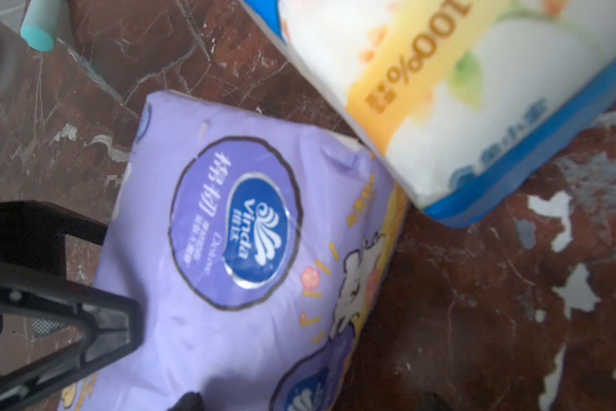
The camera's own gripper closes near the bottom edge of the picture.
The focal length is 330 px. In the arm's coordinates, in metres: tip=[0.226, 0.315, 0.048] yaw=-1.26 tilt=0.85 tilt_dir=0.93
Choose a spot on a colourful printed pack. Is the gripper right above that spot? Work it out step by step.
Colourful printed pack: pixel (254, 229)
Going straight down, the gripper lands at: (309, 407)
Gap right in the picture ≈ -0.004 m
Gap up in the picture ≈ 0.045 m
Picture right, in the arm's axes = (cos(yaw), sin(yaw)) = (cos(-1.26), sin(-1.26)) = (0.306, -0.952)
Picture up, in the arm's axes = (-sin(yaw), cos(yaw)) = (0.952, 0.306)
Move = gap right × picture right + gap up × picture up = -0.004 × (0.306, -0.952) + 0.045 × (0.952, 0.306) = (0.042, 0.018) m
New position = tip + move = (0.226, 0.315) + (0.042, 0.018) = (0.268, 0.333) m
Length of the move = √(0.042² + 0.018²) = 0.046 m
Lined up (within 0.02 m)? 0.046 ≥ 0.02, so no
